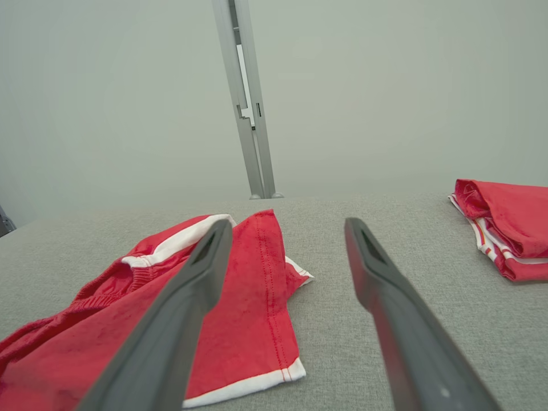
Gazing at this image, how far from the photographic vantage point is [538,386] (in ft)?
0.594

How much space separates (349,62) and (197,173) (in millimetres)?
517

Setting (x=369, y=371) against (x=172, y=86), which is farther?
(x=172, y=86)

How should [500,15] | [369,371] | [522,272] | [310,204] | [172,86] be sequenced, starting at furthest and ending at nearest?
[172,86] → [500,15] → [310,204] → [522,272] → [369,371]

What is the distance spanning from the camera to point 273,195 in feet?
2.810

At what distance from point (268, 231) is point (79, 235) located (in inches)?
15.79

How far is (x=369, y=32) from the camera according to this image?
0.624 m

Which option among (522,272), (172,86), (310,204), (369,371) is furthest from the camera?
(172,86)

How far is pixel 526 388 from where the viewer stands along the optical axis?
0.182m

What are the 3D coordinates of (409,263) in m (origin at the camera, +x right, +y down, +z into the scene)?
(0.148, 0.063, 0.301)

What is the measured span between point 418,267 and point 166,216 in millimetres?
399

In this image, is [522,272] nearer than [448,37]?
Yes

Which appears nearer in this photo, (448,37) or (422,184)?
(448,37)

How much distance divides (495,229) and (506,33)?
1.810 feet

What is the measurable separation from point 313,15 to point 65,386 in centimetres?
74.9

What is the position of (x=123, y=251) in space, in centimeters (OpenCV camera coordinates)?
(-21.2, 6.5, 40.0)

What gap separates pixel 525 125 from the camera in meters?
0.655

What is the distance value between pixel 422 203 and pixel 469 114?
1.354 feet

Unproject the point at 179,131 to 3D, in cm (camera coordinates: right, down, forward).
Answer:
(-26.7, -21.3, 80.5)

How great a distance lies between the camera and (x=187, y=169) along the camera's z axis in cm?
85.7

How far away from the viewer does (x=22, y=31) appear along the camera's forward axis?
2.431 feet

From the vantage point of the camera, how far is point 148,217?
19.79 inches

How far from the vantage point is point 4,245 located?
1.687 feet
